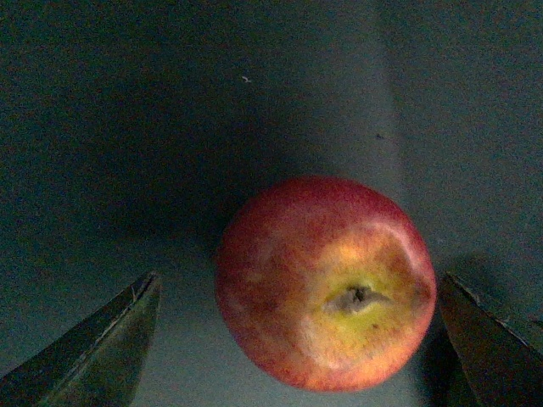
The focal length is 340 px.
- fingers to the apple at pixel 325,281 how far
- 0.012 m
